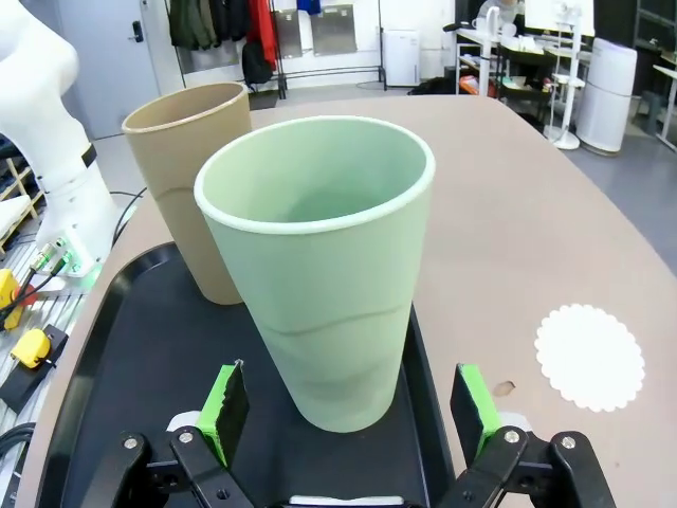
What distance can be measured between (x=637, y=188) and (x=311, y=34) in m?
2.789

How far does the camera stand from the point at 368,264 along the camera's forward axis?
110 mm

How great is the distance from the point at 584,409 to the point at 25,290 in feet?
2.426

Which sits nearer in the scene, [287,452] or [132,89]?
[287,452]

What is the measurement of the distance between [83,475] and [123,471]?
176mm

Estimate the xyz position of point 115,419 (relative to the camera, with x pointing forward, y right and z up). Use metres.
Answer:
(0.221, -0.144, -0.105)

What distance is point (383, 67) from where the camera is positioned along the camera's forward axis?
302.0cm

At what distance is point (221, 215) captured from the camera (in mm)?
106

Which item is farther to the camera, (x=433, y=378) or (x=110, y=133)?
(x=110, y=133)

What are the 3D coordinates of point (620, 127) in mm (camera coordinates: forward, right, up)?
(2074, 2114, 997)

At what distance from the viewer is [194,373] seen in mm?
244

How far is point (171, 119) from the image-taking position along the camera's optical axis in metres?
0.251

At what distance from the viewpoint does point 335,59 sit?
3.069m

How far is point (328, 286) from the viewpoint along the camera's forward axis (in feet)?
0.369

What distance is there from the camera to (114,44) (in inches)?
98.24

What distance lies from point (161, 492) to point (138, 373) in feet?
0.611

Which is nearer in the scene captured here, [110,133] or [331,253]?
[331,253]
